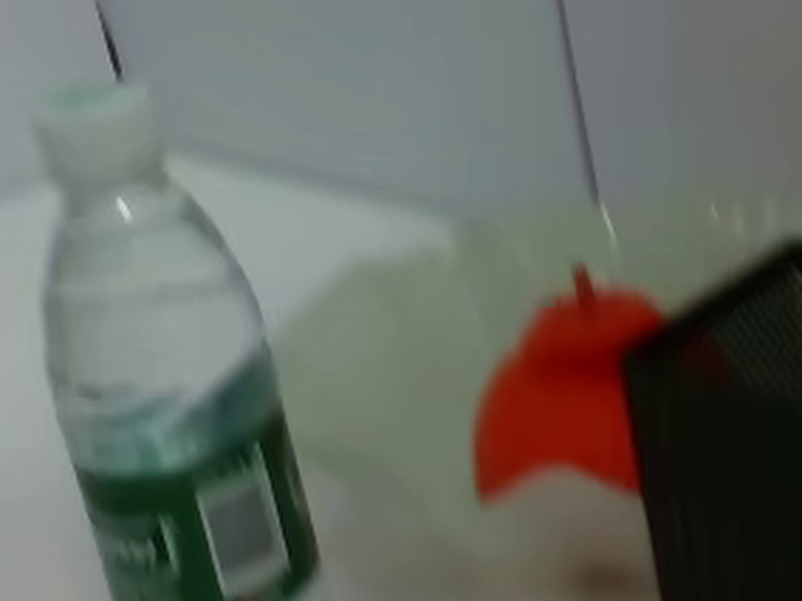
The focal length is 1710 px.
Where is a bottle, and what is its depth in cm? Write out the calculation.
Location: (179, 452)
Endpoints: (63, 429), (274, 376)
Size in the image = √((274 − 63)² + (429 − 376)²) = 218 px
Actual size ≈ 5.8 cm
Depth = focal length × actual size ÷ size in the image = 1710 × 5.8 ÷ 218 = 45.5 cm
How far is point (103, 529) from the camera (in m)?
0.469
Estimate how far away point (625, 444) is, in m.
0.490
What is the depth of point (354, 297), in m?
0.608
